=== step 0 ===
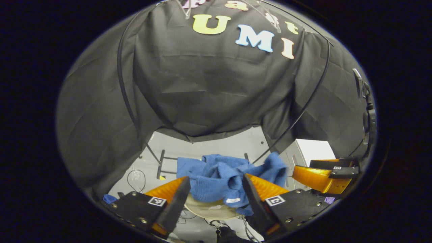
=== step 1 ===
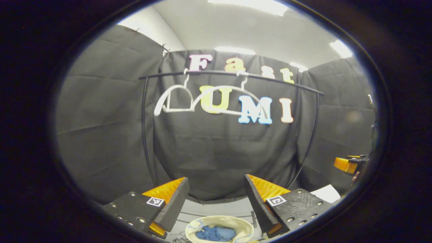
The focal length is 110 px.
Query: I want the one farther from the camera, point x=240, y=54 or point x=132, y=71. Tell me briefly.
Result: Point x=240, y=54, it's more distant.
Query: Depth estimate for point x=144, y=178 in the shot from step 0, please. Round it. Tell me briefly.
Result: Point x=144, y=178 in the shot from step 0 sits about 86 cm away.
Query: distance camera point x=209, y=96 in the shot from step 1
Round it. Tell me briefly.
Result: Around 114 cm.
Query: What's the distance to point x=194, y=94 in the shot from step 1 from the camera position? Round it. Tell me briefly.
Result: Somewhere near 118 cm.
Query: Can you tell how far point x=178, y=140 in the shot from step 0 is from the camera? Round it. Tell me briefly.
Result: Depth: 129 cm.
